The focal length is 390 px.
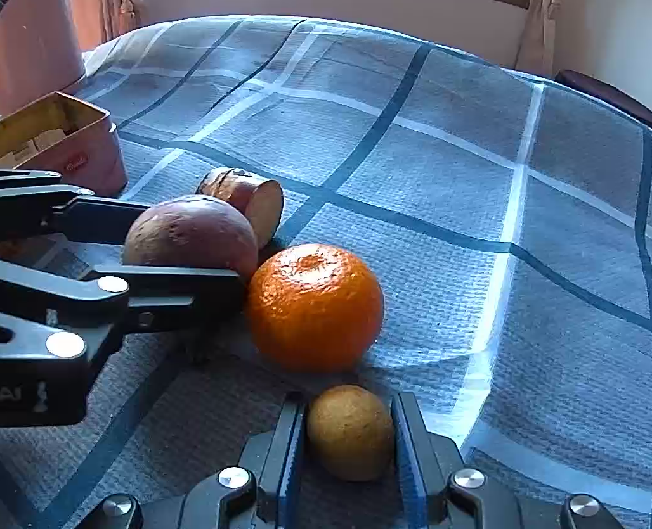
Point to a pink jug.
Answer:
[32, 25]

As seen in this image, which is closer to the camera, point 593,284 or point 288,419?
point 288,419

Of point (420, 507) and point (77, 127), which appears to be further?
point (77, 127)

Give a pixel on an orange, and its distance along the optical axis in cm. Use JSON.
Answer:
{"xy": [315, 307], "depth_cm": 11.3}

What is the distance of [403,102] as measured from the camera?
279 millimetres

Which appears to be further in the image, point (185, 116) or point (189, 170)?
point (185, 116)

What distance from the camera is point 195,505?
6.4 centimetres

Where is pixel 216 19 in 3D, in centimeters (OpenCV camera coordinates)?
(-12.8, -28.4, 37.2)

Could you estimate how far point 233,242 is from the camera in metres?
0.130

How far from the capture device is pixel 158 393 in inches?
4.91

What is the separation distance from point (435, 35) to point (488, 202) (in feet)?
5.494

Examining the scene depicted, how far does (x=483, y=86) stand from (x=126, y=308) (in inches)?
11.71

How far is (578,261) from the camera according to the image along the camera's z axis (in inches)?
7.32

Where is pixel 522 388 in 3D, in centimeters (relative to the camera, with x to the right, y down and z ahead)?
(7.4, 4.5, 12.7)

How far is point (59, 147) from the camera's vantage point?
0.562 ft

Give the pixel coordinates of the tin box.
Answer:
(51, 146)

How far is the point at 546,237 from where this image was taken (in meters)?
0.195

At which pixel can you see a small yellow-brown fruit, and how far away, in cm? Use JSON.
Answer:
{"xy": [350, 432], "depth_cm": 9.6}

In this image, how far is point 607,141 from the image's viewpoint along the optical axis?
9.24 inches

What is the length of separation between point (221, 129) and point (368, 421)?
22.7cm

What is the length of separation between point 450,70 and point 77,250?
0.297 meters
